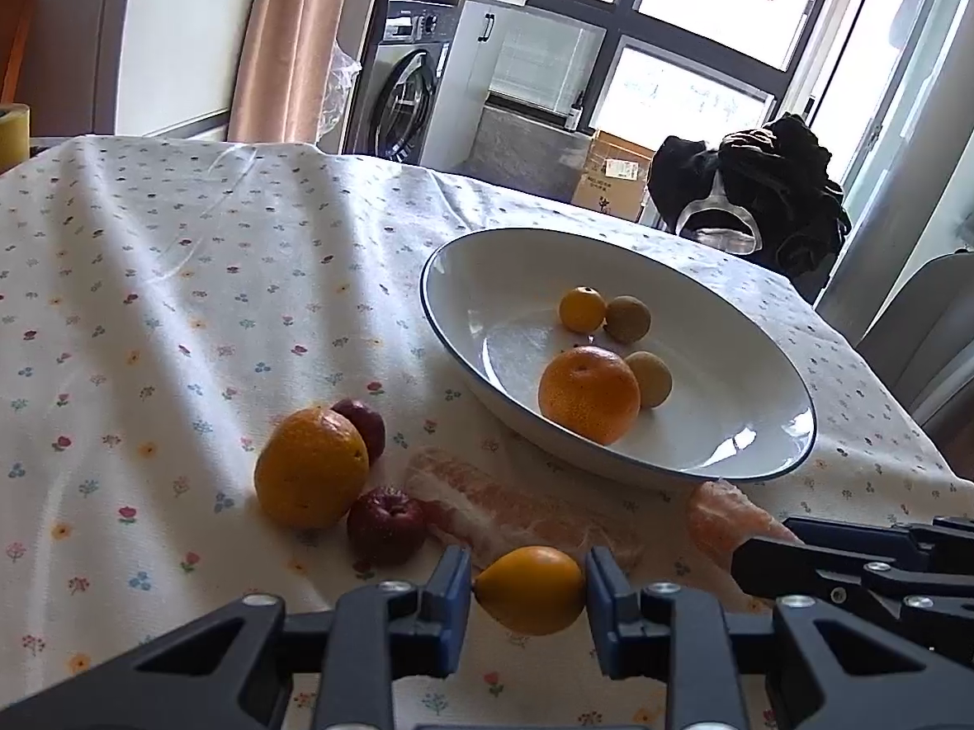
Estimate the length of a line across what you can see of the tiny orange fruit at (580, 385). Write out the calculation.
Physical span ~ 4.2 cm
Endpoints: (546, 368), (637, 414)
Apparent span = sqrt((637 - 546)**2 + (414 - 368)**2) = 102 px
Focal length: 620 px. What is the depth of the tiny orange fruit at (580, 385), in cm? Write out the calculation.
Depth = focal length * physical span / apparent span = 620 * 4.2 / 102 = 25.5 cm
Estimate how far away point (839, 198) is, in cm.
115.7
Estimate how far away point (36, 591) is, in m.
0.137
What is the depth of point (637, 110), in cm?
257.0
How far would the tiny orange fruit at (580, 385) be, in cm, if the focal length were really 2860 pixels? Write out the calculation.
Depth = focal length * physical span / apparent span = 2860 * 4.2 / 102 = 117.8 cm
